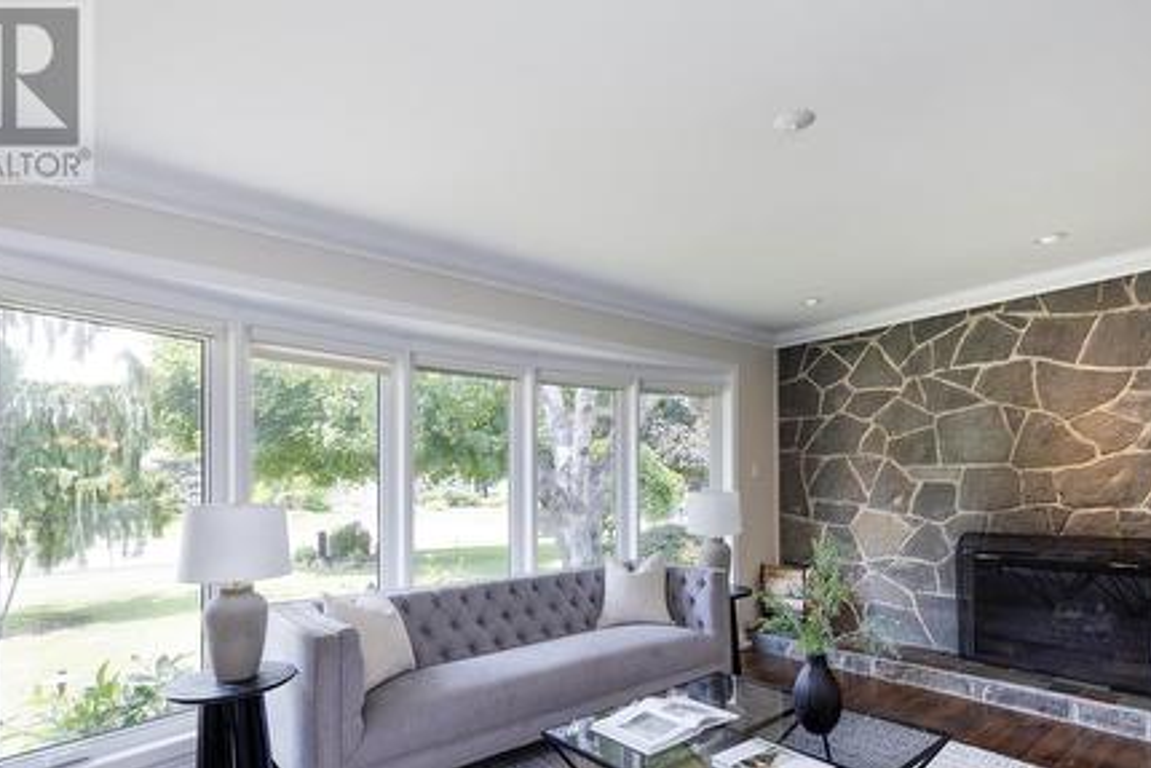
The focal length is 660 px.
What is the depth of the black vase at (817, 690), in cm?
245.3
